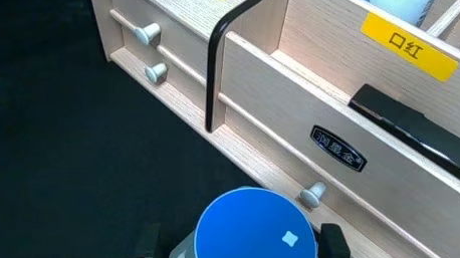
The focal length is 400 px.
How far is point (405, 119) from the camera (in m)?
0.21
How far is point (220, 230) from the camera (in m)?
0.18
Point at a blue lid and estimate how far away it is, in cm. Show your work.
Position in the image: (252, 255)
Endpoints: (195, 247), (315, 247)
Span in pixels = 315 − 195 = 120 px
Real span ≈ 5.2 cm
Distance = focal length × real span / span in pixels = 400 × 5.2 / 120 = 17.3 cm
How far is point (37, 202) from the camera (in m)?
0.24
